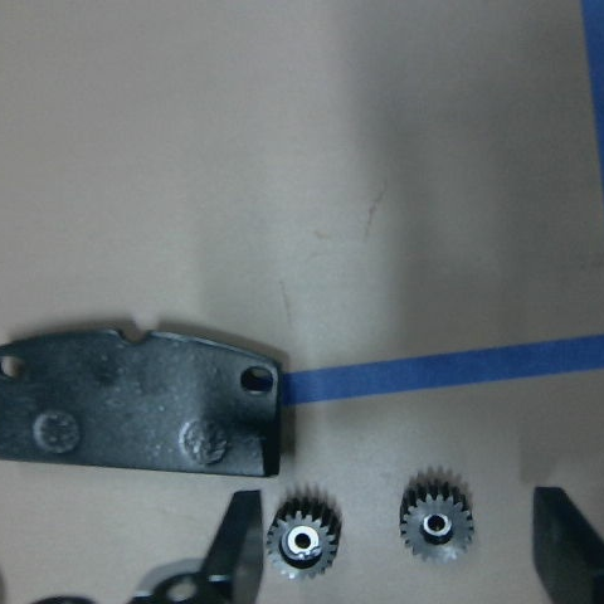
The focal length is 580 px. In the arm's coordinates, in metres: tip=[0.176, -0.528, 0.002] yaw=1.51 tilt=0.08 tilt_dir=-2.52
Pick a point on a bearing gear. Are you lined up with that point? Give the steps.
Bearing gear: at (436, 512)
Where the gripper would land: (394, 486)
Error right in the picture ≈ 0.012 m
Error up in the picture ≈ -0.006 m
Picture right, in the arm's axes = (cos(yaw), sin(yaw)) = (cos(1.51), sin(1.51)) = (0.061, 0.998)
Picture up, in the arm's axes = (-sin(yaw), cos(yaw)) = (-0.998, 0.061)
Move = error right × picture right + error up × picture up = 0.012 × (0.061, 0.998) + (-0.006) × (-0.998, 0.061) = (0.007, 0.012) m
Goal = tip + move = (0.176, -0.528) + (0.007, 0.012) = (0.183, -0.516) m
Distance to move = √(0.007² + 0.012²) = 0.014 m
Lined up (within 0.02 m)? 0.014 < 0.02, so yes
